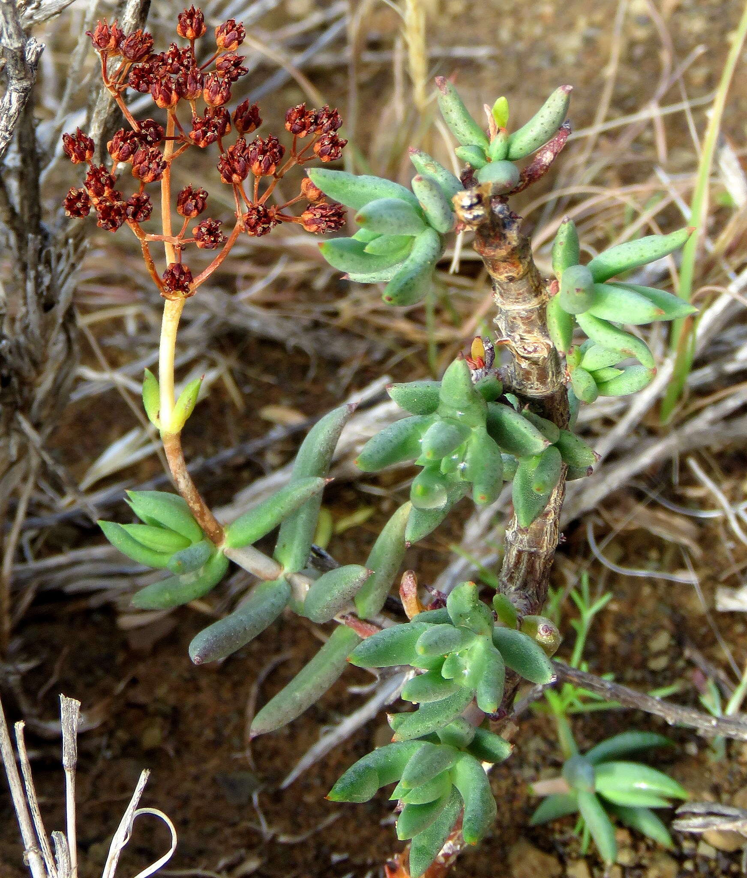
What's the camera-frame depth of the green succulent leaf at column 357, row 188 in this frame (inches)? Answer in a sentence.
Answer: The distance from the camera to the green succulent leaf at column 357, row 188 is 8.5 inches.
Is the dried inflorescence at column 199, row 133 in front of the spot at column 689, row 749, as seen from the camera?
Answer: yes
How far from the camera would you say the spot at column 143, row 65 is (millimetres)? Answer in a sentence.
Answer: Along the camera's viewing axis, the spot at column 143, row 65 is 236 millimetres out.
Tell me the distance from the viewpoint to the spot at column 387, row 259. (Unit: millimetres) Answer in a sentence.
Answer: The distance between the lens and the spot at column 387, row 259 is 213 millimetres.
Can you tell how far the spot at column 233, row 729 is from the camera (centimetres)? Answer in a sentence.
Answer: Along the camera's viewing axis, the spot at column 233, row 729 is 33.1 centimetres out.
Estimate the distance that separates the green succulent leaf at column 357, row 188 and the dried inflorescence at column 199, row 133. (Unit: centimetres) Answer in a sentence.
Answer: A straight line from the green succulent leaf at column 357, row 188 to the dried inflorescence at column 199, row 133 would be 3.3 centimetres long.
